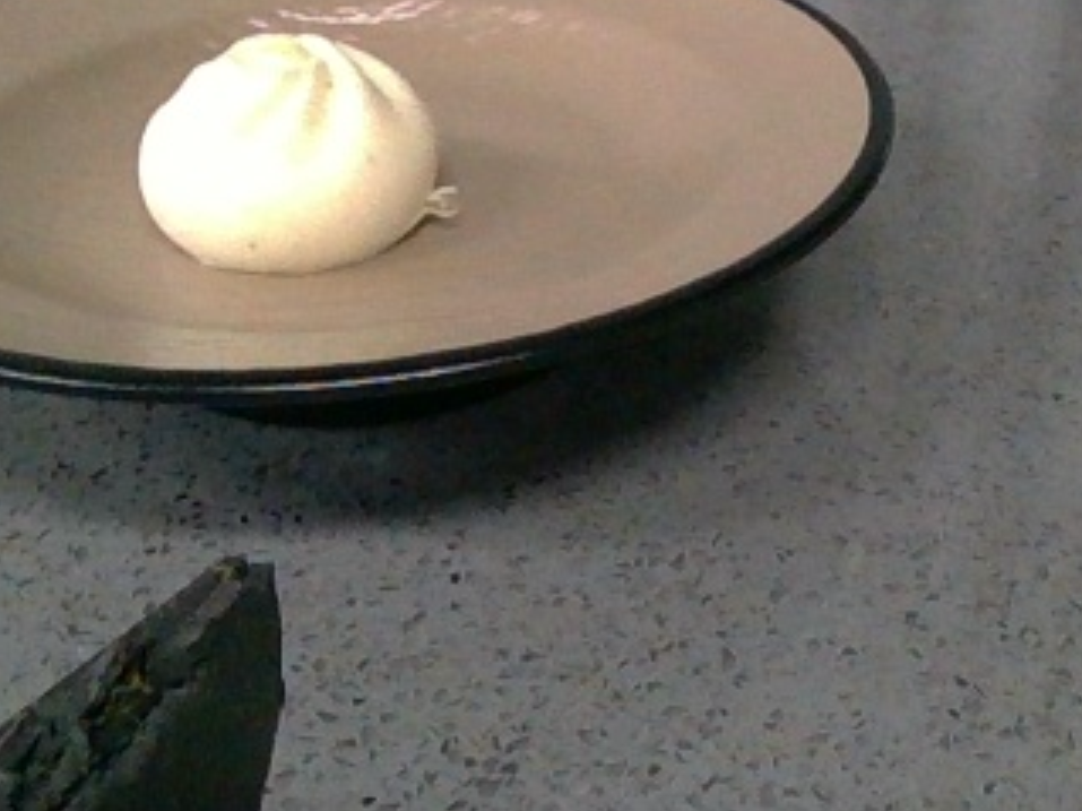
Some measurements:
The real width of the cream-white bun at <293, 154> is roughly 5.7 cm.
